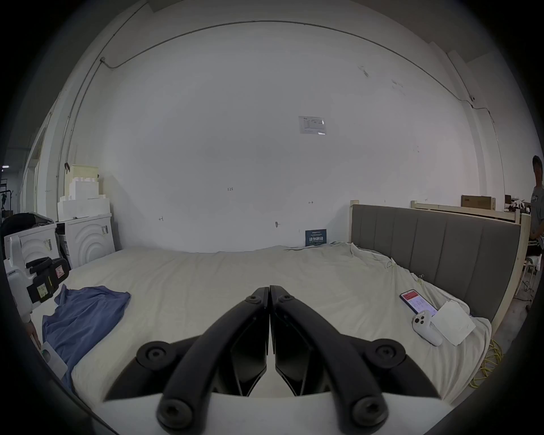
(1) How far from the camera would you say point (256,266) is (centimetres)? Round it. Leave out the unit.
Solution: 85
(2) Tell me the distance from the camera to point (388,171). (Unit: centimetres) Round it. Leave out the unit.
Solution: 121
(3) Point (263,218) or point (163,275): which one is farther away from the camera?
Solution: point (263,218)
(4) Say the depth of point (365,135). (Unit: centimetres) Round it. Leave out the unit.
Solution: 116
